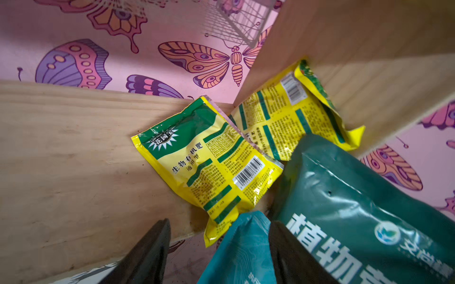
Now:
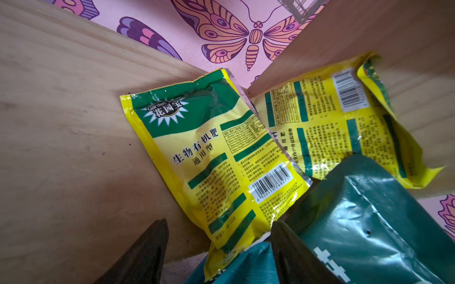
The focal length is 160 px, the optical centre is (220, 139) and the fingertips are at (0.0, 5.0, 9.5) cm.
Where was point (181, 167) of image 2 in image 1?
[179, 174]
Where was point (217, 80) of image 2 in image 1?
[199, 106]
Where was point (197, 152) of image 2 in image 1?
[188, 162]
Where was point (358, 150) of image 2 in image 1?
[309, 131]
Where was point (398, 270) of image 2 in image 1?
[360, 217]
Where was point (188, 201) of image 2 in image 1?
[187, 195]
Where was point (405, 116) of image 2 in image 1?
[336, 96]
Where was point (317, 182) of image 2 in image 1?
[286, 164]
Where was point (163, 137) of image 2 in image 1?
[163, 157]
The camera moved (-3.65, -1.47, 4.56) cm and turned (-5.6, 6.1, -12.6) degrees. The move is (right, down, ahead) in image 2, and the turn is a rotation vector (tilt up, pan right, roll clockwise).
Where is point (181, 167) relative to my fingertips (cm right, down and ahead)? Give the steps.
Match in image 1: (179, 174)
Lens distortion: small
Corrected for the turn = (179, 174) rotated by (5.6, -6.1, 12.6) degrees = (156, 147)
Shift in x = 156 − 181 = -25 px
Pixels from centre = 156 − 220 = -64 px
Depth = (focal length × move right − pixels from centre × move ahead) ÷ shift = (160 × (-3.65) − (-64) × 4.56) ÷ (-25) = (-584 − (-291.84)) ÷ (-25) = -292.16 ÷ (-25) = 11.7 cm
Right of the camera ≈ -2.8 cm
Down from the camera ≈ 1.9 cm
From the fingertips = (right, down, depth) − fingertips = (-2.8, 1.9, 11.7) − (0.0, 5.0, 9.5) = (-2.8, -3.1, 2.2) cm
Between the fingers? no
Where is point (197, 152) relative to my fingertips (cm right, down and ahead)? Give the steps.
Match in image 1: (188, 162)
Lens distortion: small
Corrected for the turn = (188, 162) rotated by (5.6, -6.1, 12.6) degrees = (168, 137)
Shift in x = 168 − 197 = -29 px
Pixels from centre = 168 − 220 = -52 px
Depth = (focal length × move right − pixels from centre × move ahead) ÷ shift = (160 × (-3.65) − (-52) × 4.56) ÷ (-29) = (-584 − (-237.12)) ÷ (-29) = -346.88 ÷ (-29) = 12.0 cm
Right of the camera = (x − centre x) × depth ÷ focal length = (197 − 220) × 12.0 ÷ 160 = -1.7 cm
Down from the camera = (y − centre y) × depth ÷ focal length = (152 − 139) × 12.0 ÷ 160 = 1.0 cm
From the fingertips = (right, down, depth) − fingertips = (-1.7, 1.0, 12.0) − (0.0, 5.0, 9.5) = (-1.7, -4.0, 2.5) cm
Between the fingers? no
